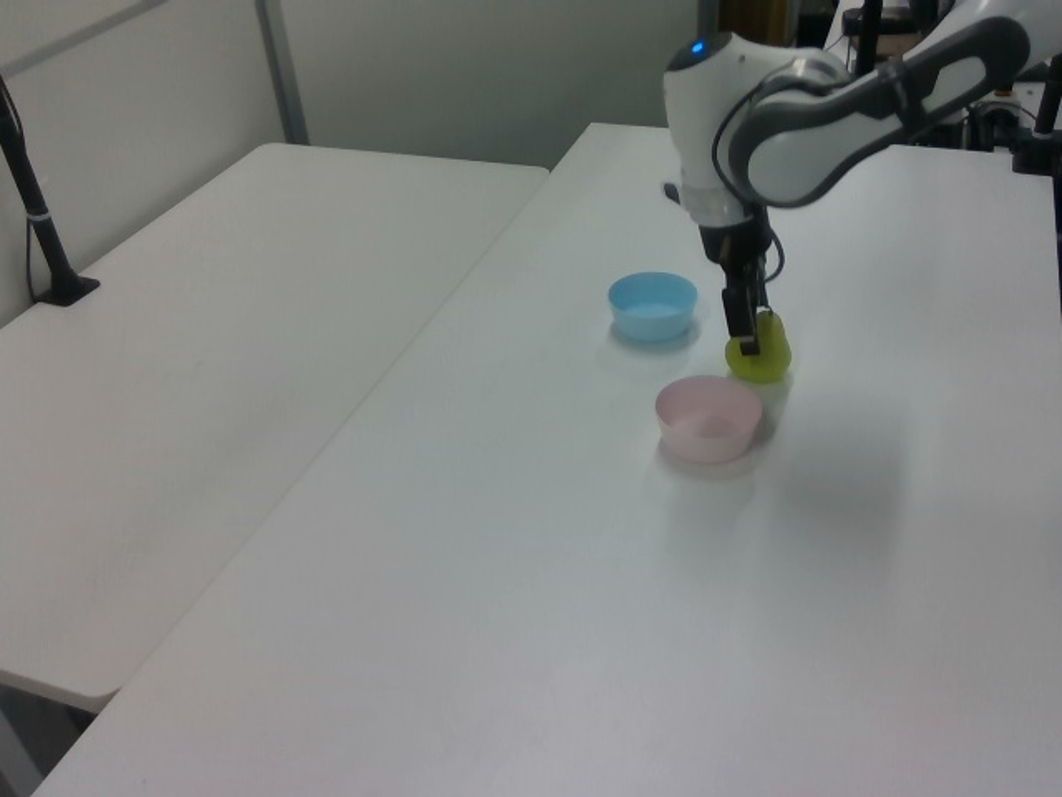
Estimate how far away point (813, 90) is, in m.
0.918
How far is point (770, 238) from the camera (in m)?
1.098
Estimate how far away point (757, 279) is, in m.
1.116
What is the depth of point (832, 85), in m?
0.939
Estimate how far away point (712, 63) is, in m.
0.959
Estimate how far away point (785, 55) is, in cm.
96.6
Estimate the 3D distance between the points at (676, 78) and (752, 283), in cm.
25.4
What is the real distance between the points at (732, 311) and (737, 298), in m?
0.017
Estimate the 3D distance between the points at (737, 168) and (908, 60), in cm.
16.8
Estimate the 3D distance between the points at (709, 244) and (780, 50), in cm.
21.4
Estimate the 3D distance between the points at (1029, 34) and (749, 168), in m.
0.244
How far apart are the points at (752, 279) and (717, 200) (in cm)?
12.1
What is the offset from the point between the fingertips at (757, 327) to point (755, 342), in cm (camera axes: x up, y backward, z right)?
-2.0, 4.7, -1.2
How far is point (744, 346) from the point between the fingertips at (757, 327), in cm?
6.0
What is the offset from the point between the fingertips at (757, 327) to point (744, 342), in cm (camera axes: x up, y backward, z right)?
-2.0, 5.2, -2.7
